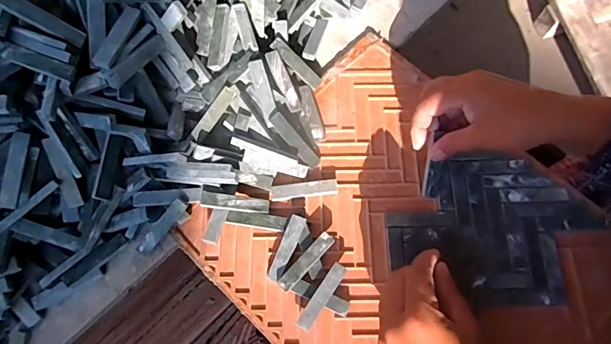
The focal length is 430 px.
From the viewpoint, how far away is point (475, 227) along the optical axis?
38.7cm

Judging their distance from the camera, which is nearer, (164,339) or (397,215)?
(397,215)

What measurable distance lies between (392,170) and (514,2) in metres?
0.800

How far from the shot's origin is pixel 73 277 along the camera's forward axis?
0.367 meters

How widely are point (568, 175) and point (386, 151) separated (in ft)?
0.633

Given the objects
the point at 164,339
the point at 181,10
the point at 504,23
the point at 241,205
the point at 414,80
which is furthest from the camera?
the point at 504,23

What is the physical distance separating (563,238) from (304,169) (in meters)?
0.242

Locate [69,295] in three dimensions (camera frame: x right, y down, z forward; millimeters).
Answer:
(-209, 109, 374)

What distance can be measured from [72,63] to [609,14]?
105.6 cm

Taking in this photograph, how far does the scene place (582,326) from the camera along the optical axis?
1.189 feet

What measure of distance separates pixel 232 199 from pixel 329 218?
0.301 ft

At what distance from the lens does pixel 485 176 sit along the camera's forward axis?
404 mm

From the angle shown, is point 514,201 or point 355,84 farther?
point 355,84

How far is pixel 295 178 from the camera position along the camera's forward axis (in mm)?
406

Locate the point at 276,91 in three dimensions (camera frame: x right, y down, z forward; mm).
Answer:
(-28, -76, 412)

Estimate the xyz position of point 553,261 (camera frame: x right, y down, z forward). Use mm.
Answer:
(219, 80, 376)

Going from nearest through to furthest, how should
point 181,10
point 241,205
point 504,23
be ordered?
point 181,10 < point 241,205 < point 504,23

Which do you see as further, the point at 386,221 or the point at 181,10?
the point at 386,221

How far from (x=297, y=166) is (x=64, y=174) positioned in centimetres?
20.0

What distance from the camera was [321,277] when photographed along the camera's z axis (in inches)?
14.85

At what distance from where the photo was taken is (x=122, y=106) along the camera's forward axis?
1.205 feet

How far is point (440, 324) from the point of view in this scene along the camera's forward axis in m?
0.283

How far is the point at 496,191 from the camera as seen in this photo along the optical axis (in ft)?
1.310
